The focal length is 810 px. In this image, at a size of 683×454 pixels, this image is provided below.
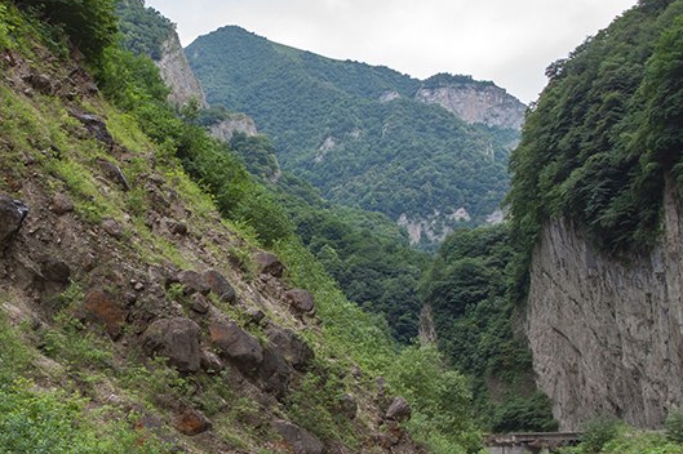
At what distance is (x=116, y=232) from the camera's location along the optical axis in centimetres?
1641

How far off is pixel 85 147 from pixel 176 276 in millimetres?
4321

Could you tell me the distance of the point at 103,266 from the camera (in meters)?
15.6

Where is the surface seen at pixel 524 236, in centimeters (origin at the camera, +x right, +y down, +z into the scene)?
(1516, 113, 7414)

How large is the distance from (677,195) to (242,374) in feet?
137

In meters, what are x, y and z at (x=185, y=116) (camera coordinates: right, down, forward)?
(-5.94, -4.10, 30.31)

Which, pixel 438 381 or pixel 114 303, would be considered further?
pixel 438 381

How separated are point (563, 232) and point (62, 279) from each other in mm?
56025

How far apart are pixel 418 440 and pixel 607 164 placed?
41649 millimetres

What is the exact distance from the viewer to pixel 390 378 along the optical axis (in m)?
27.4

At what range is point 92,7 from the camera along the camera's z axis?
75.3ft

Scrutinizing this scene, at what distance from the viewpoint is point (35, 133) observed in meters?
17.0

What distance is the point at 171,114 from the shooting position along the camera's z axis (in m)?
27.9

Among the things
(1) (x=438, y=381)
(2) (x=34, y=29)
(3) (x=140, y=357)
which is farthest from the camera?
(1) (x=438, y=381)

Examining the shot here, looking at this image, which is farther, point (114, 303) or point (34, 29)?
point (34, 29)

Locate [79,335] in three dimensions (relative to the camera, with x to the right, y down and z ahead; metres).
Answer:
(-4.84, 1.99, 14.25)

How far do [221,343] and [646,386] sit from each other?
45.9m

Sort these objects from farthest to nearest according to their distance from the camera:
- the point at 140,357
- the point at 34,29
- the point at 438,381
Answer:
1. the point at 438,381
2. the point at 34,29
3. the point at 140,357

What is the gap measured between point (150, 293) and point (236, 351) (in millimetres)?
2168

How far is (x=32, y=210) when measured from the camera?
15.3m

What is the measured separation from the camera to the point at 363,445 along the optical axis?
19.1m

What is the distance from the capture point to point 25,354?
12.6 metres
